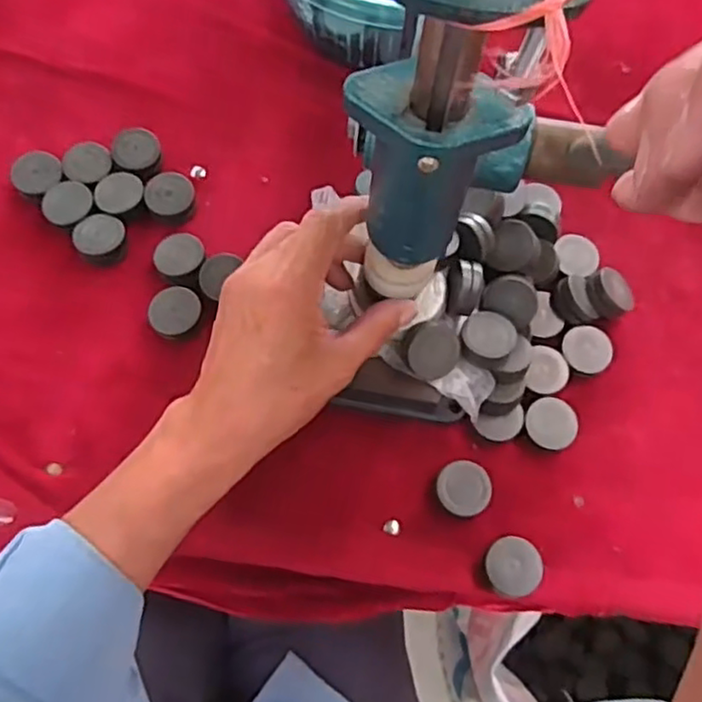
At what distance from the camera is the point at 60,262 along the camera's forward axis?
1.463 feet

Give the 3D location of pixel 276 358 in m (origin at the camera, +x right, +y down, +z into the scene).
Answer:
(-0.036, 0.004, 0.327)

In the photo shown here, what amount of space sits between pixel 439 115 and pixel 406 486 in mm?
235

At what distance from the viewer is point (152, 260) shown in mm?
446

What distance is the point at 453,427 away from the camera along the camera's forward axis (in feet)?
1.385

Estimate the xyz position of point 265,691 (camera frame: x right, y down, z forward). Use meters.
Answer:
(-0.058, 0.232, 0.456)

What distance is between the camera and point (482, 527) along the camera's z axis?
399 mm

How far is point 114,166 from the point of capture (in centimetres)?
46.3

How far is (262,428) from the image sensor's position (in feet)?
1.099

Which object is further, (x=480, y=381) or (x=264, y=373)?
(x=480, y=381)

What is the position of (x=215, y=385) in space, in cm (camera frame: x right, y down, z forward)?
(-6.9, 1.8, 34.0)

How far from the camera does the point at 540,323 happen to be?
445 mm

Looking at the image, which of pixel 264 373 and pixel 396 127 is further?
pixel 264 373

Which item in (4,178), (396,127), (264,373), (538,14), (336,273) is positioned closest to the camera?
(538,14)

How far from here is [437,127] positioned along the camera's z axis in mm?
251

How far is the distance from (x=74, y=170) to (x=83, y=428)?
0.179 m

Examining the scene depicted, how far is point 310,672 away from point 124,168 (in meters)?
0.369

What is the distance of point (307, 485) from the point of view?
0.411 metres

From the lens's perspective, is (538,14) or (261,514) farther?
(261,514)

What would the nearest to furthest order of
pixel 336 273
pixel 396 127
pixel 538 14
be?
pixel 538 14 → pixel 396 127 → pixel 336 273

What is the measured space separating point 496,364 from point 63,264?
0.290m

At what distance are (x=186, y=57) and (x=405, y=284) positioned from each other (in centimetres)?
29.0

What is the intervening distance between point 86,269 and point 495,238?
0.879ft
